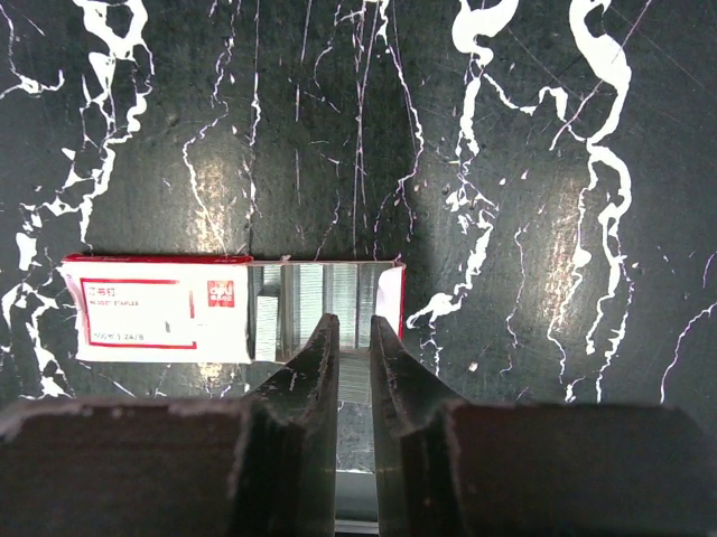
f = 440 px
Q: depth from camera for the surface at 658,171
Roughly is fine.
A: 6 inches
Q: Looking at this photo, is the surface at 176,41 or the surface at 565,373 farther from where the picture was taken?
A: The surface at 565,373
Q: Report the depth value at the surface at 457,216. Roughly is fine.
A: 6 inches
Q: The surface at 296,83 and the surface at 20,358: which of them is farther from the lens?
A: The surface at 20,358
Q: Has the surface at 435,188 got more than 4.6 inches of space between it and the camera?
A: Yes
